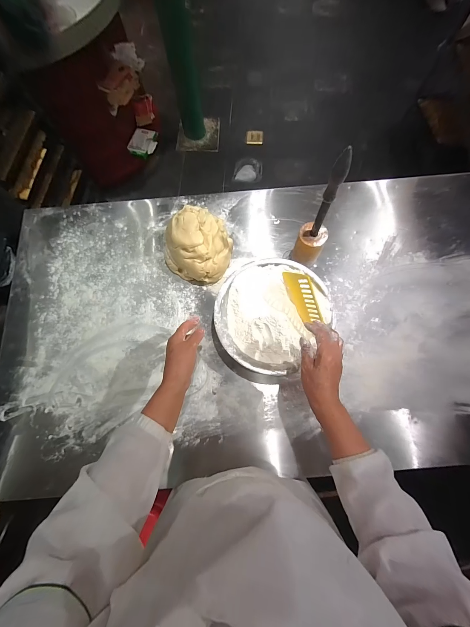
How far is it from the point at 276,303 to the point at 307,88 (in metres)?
2.377

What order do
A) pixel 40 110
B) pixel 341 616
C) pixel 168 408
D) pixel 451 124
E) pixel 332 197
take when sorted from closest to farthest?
1. pixel 341 616
2. pixel 168 408
3. pixel 332 197
4. pixel 40 110
5. pixel 451 124

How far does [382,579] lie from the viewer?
11.37 inches

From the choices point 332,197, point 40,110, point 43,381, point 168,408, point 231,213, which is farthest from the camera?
point 40,110

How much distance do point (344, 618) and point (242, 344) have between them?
0.460 m

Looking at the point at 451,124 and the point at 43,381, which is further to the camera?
the point at 451,124

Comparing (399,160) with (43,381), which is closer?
(43,381)

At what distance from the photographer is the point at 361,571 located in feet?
0.821

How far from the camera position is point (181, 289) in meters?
0.724

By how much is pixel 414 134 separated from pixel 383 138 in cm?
19.8

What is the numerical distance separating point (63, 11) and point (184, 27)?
610 millimetres

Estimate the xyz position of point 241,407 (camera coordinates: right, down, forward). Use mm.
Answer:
(16, 232, 631)

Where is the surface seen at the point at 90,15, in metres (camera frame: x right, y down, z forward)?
(-0.618, -1.272, 1.097)

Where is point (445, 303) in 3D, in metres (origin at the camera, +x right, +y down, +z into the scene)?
(0.564, -0.027, 0.687)

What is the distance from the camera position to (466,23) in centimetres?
136.8

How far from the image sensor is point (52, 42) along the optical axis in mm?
1047

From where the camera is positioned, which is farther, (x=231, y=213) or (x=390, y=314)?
(x=231, y=213)

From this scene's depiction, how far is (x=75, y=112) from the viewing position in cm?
127.4

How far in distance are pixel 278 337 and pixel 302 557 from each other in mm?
418

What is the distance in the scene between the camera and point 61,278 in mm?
741

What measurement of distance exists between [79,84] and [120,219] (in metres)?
1.005

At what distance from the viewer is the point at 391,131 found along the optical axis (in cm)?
189.4

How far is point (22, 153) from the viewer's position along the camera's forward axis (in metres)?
1.126
